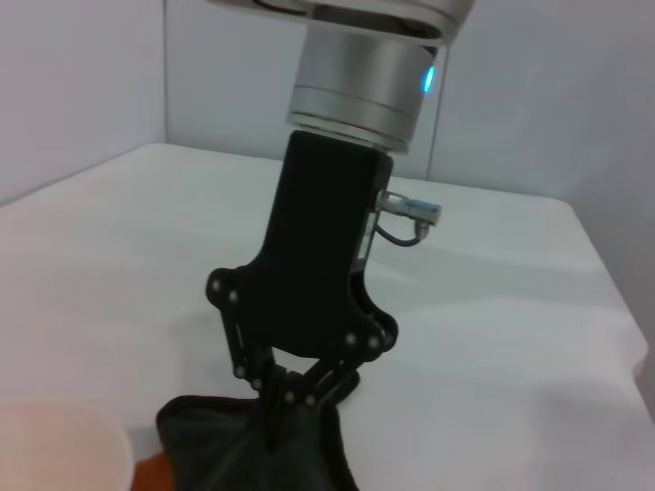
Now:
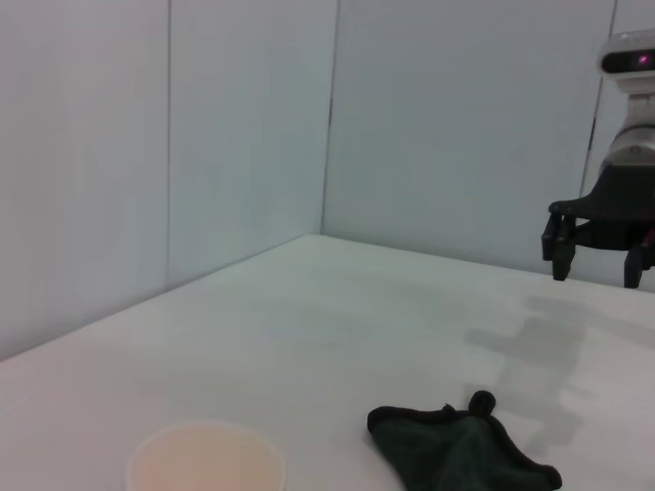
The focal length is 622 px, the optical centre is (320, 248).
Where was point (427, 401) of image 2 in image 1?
hidden
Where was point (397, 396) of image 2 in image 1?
hidden
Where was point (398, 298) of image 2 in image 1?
[257, 212]
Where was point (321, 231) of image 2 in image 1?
[166, 137]
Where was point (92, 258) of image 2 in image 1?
out of view
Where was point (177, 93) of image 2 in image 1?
out of view
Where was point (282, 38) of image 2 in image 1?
out of view
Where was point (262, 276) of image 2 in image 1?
[95, 195]
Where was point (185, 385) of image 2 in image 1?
out of view
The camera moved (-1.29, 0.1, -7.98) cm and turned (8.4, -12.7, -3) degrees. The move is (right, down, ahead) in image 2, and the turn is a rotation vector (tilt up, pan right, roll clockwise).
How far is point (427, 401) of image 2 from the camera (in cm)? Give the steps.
In image 1: hidden, so can't triangulate
Depth by eye ≈ 51.4 cm
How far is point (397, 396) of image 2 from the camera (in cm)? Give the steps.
In image 1: hidden, so can't triangulate
Depth by eye ≈ 51.8 cm
